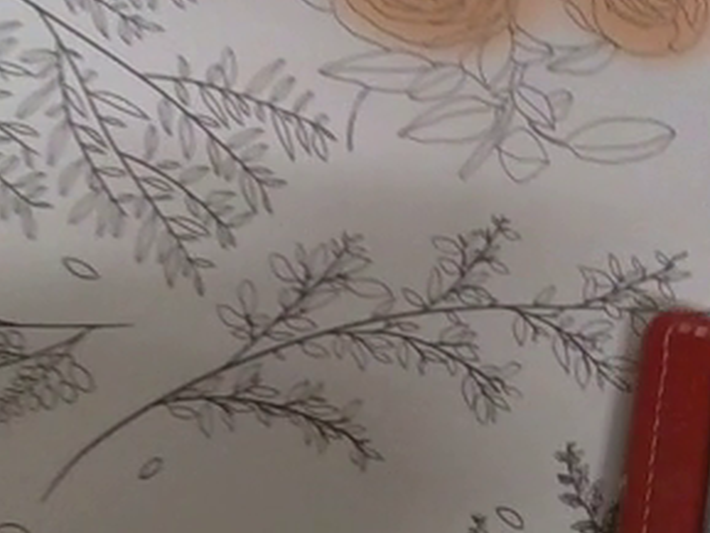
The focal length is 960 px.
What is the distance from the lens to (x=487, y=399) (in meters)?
0.16

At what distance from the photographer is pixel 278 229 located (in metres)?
0.16

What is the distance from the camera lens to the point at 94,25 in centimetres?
16.5

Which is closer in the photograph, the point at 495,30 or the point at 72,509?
the point at 72,509

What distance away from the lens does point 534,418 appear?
0.519 ft

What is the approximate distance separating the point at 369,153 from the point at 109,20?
0.05 metres

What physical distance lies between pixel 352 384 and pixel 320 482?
0.055ft

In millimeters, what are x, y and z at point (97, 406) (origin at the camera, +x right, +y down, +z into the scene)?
(-40, 22, 149)

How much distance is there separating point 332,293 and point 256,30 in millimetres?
48

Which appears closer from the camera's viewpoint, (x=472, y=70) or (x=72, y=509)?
(x=72, y=509)

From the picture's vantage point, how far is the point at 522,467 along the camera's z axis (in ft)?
0.51

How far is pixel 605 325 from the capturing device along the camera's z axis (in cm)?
16.4

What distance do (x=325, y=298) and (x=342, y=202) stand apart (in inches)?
0.67

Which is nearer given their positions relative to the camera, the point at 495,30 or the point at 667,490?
the point at 667,490

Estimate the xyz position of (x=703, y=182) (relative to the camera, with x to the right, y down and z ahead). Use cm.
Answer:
(6.3, -1.5, 17.4)

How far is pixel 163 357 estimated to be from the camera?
152 mm

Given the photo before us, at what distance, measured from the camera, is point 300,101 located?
0.547 feet

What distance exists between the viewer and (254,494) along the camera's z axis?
148 millimetres

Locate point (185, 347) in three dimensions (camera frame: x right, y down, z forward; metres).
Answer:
(-0.027, 0.013, 0.153)

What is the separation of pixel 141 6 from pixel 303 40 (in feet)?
0.09

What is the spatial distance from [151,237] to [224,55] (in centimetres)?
3.4
